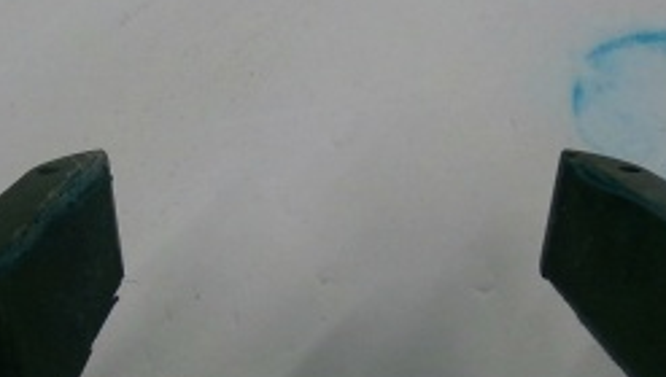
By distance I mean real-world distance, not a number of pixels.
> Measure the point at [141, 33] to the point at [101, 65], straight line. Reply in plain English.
Straight line: 0.018 m.
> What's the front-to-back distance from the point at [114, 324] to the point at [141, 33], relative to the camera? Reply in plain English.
Around 0.058 m deeper.
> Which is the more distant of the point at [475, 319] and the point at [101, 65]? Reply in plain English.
The point at [101, 65] is more distant.
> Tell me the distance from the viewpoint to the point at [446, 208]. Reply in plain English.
I'd say 0.144 m.
